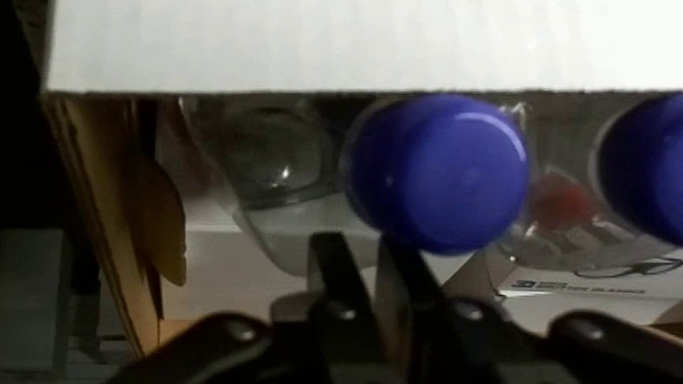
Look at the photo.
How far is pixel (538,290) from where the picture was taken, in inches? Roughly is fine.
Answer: 15 inches
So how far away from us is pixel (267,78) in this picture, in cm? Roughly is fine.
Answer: 14 centimetres
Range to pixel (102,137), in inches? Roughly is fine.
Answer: 7 inches
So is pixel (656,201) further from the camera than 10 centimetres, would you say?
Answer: yes
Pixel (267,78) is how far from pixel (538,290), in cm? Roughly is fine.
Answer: 28 centimetres
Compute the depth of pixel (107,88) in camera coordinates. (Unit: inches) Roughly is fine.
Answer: 5 inches
